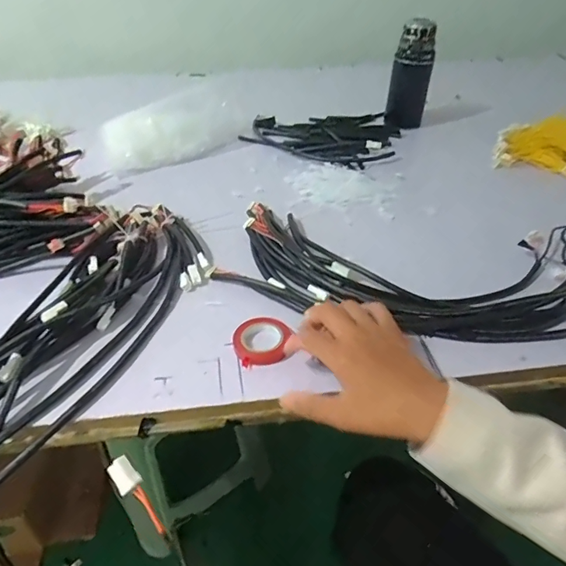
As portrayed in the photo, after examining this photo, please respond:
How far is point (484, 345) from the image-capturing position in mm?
451

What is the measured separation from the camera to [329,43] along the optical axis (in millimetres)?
1335

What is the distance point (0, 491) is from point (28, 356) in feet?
2.463

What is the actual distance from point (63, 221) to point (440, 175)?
687mm

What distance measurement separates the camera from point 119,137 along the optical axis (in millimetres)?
821

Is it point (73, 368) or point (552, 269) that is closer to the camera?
point (73, 368)

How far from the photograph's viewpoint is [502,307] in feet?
1.541

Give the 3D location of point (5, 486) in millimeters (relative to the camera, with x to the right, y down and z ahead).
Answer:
(-608, 446, 959)

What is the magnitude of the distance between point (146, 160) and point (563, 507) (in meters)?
0.756

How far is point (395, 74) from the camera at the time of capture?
94.3 centimetres

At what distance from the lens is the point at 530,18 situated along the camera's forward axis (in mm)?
607

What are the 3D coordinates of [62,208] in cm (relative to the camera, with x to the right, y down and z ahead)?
(-28.9, -9.7, 57.3)

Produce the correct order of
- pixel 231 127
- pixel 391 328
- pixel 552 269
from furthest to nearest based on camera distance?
pixel 231 127, pixel 552 269, pixel 391 328

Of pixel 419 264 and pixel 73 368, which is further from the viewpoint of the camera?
pixel 419 264

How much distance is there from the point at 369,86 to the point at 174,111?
787 mm

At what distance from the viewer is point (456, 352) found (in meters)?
0.464

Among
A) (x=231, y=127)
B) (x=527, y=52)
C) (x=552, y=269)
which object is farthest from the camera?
(x=231, y=127)

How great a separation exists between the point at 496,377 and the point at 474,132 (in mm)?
531

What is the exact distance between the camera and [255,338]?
1.502 feet

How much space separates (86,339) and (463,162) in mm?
727

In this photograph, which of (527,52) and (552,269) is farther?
(527,52)

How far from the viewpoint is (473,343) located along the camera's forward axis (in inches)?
17.87

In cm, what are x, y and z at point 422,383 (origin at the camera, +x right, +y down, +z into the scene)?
(11.1, 8.0, 34.9)
